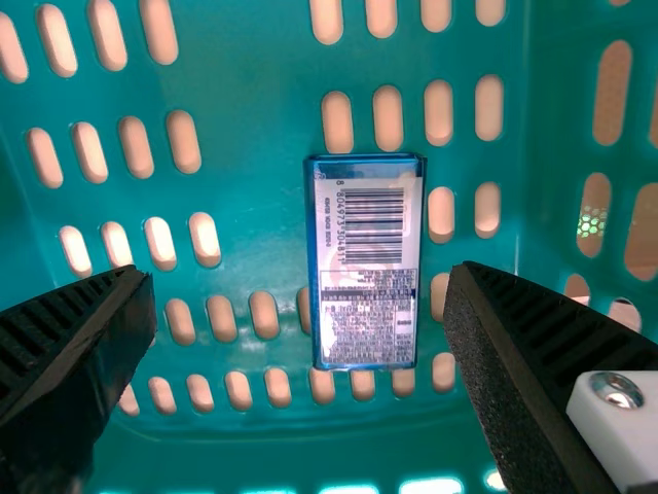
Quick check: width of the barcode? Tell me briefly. The barcode: about 2.0 centimetres.
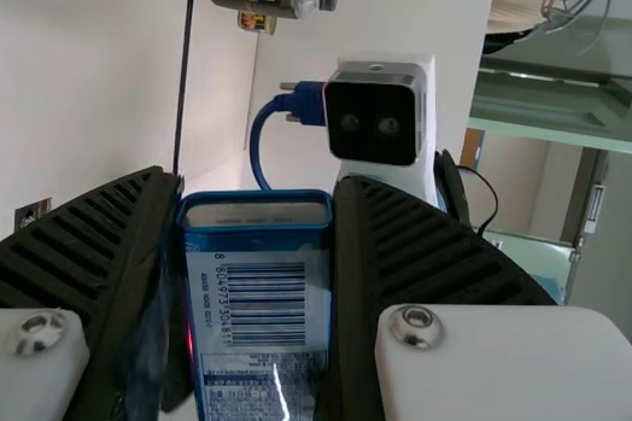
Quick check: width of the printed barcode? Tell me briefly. The printed barcode: about 1.8 centimetres.
